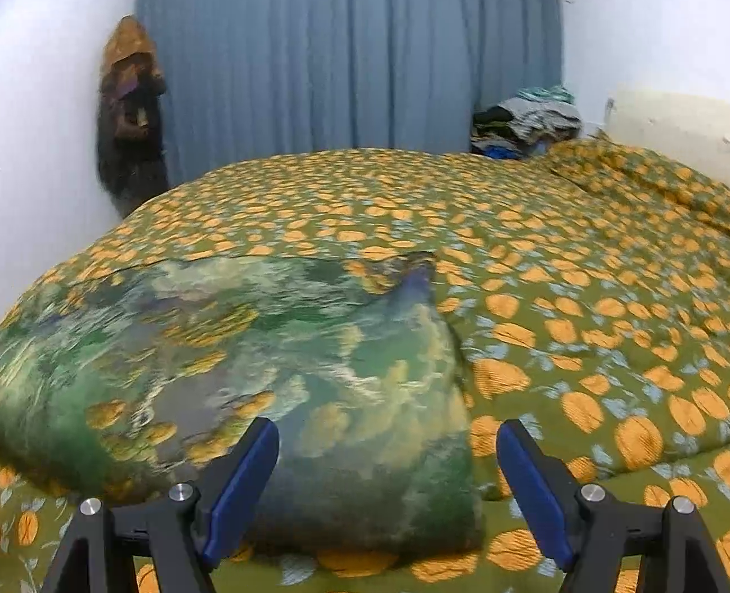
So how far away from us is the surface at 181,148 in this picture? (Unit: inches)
86.8
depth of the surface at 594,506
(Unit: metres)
0.055
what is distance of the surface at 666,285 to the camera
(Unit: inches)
15.6
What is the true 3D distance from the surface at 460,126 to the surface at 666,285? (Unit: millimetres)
1989
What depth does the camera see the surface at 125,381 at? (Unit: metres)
0.169
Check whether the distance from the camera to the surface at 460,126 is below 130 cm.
no
